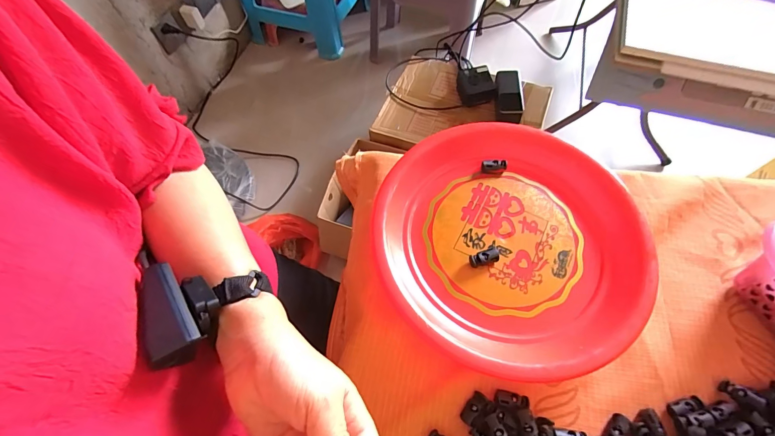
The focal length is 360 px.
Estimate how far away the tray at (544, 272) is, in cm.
34.9
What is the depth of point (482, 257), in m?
0.339
